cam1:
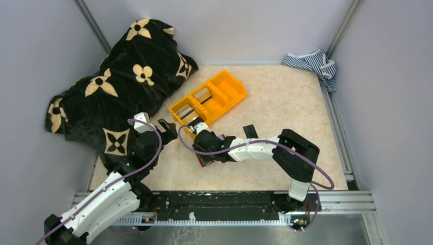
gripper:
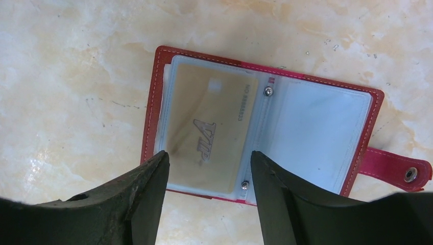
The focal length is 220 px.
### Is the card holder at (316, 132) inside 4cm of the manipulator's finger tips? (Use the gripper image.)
No

